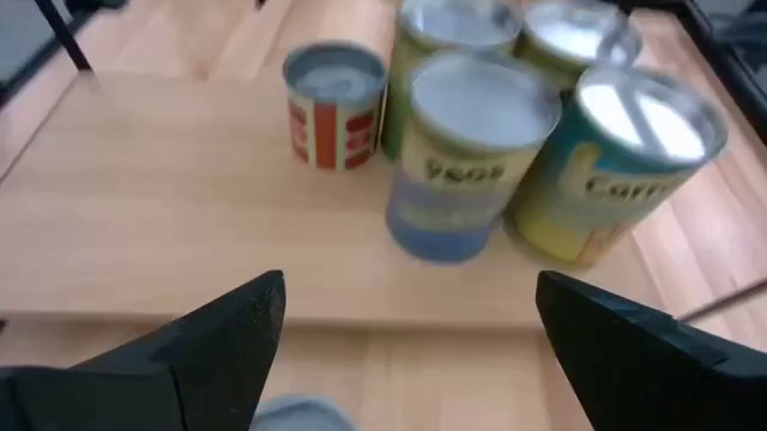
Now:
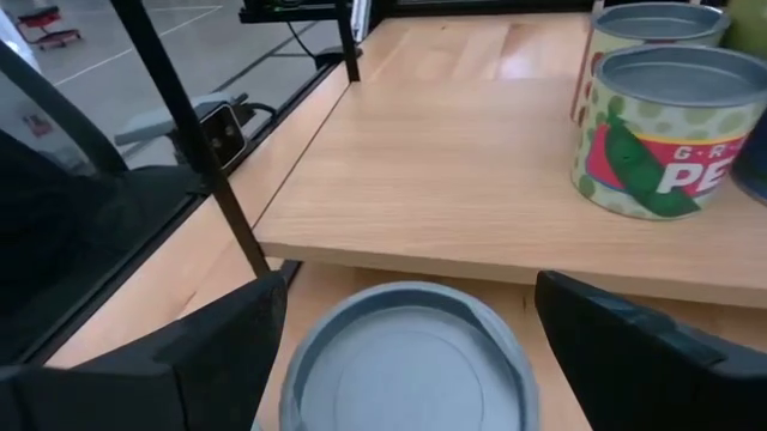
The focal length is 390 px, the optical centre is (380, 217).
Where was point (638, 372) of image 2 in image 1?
on the gripper
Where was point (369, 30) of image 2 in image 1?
out of view
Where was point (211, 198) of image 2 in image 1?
out of view
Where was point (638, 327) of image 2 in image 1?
on the gripper
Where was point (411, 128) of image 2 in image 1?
[134, 147]
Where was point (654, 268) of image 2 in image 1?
[303, 308]
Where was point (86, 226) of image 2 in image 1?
out of view
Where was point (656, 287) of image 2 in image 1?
[303, 323]
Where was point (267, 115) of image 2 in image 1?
out of view
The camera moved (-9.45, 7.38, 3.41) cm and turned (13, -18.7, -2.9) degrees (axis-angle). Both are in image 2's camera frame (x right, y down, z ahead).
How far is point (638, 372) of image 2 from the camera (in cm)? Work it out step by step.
In image 1: it moves with the camera, so can't triangulate
Depth by eye ≈ 7.1 cm
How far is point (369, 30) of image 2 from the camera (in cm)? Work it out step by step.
In image 1: out of view, so can't triangulate
Depth by eye ≈ 57.7 cm
